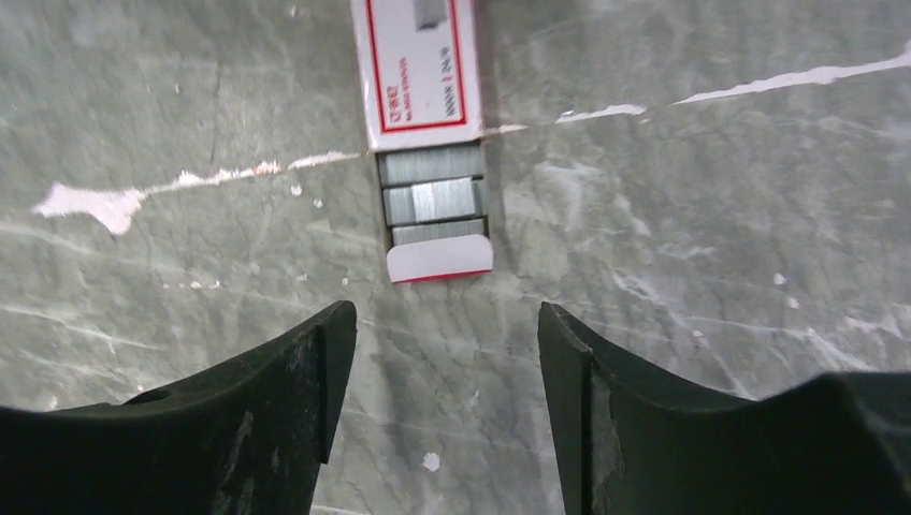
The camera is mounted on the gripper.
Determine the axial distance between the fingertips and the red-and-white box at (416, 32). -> About 2.4 inches
